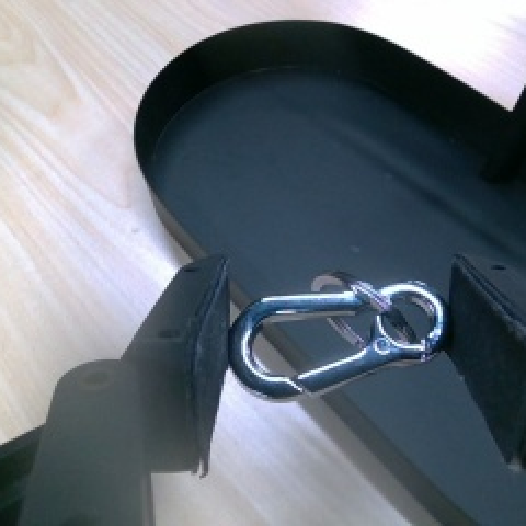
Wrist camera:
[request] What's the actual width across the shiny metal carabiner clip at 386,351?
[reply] Probably around 17mm.
